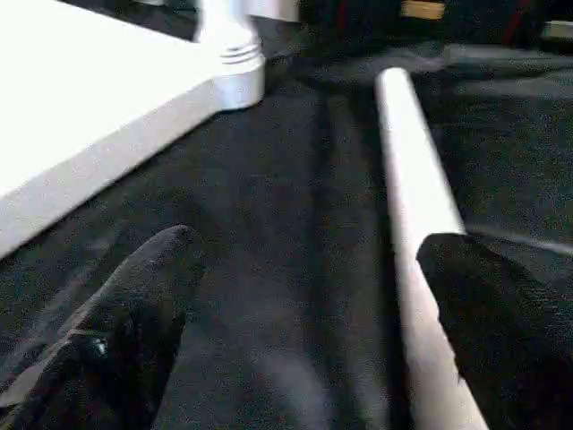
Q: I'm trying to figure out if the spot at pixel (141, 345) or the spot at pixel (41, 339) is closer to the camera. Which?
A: The spot at pixel (141, 345)
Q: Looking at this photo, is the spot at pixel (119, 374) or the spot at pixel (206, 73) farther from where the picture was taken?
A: The spot at pixel (206, 73)
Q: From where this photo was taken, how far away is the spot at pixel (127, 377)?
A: 62 mm
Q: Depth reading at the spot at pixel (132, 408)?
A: 63 mm
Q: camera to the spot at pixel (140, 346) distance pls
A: 65 mm
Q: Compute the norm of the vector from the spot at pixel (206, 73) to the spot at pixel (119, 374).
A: 314 mm
